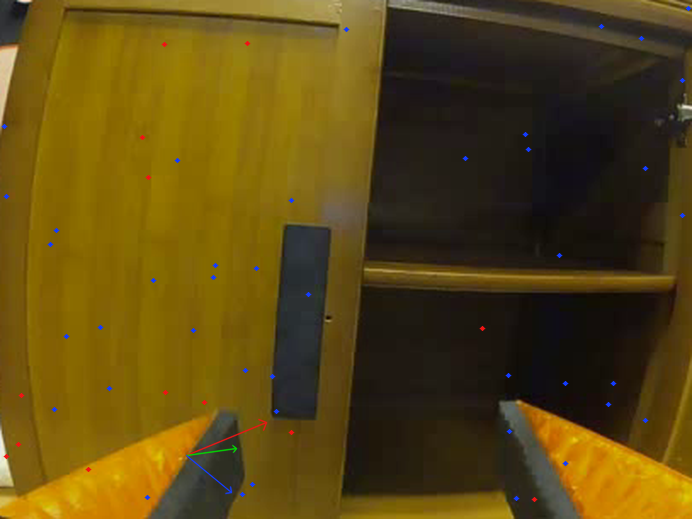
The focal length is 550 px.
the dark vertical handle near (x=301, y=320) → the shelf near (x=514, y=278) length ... 160 mm
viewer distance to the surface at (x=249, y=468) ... 394 mm
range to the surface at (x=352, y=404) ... 765 mm
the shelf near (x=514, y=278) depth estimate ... 386 mm
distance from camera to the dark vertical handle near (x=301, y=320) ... 338 mm
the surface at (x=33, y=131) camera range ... 330 mm
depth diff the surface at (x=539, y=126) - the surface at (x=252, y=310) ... 325 mm
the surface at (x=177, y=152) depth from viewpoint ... 347 mm
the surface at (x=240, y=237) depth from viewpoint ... 359 mm
